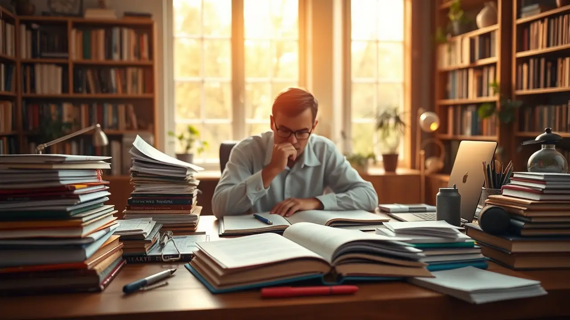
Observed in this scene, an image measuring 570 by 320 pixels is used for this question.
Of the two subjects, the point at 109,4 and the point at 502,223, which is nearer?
the point at 502,223

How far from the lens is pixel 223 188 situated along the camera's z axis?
6.52 ft

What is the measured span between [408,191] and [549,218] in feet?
10.0

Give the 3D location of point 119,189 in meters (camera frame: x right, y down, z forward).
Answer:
(-1.26, 0.23, 3.77)

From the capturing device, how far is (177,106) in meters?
4.42

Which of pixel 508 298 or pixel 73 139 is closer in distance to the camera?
pixel 508 298

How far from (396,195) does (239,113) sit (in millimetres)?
1552

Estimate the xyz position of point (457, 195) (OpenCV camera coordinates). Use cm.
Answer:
(51, 10, 146)

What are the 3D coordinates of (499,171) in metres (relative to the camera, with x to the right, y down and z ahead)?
(0.69, 0.04, 1.58)

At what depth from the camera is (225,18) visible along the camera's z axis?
4434 mm

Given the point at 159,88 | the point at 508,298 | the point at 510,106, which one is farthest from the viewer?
the point at 159,88

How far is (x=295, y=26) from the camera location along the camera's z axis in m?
4.55

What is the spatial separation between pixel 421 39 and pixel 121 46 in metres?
2.62

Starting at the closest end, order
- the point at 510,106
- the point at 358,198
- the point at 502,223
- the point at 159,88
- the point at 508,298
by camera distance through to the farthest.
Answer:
the point at 508,298 < the point at 502,223 < the point at 358,198 < the point at 510,106 < the point at 159,88

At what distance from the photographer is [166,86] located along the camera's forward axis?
434 centimetres

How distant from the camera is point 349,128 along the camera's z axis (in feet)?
15.0

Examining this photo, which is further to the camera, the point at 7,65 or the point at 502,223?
the point at 7,65

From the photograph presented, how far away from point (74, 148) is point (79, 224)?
3287mm

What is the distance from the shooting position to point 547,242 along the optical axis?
1129 mm

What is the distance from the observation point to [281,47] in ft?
14.8

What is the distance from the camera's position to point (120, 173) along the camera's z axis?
4.02 m

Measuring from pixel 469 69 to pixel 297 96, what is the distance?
2594 millimetres

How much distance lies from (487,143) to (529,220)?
581 millimetres
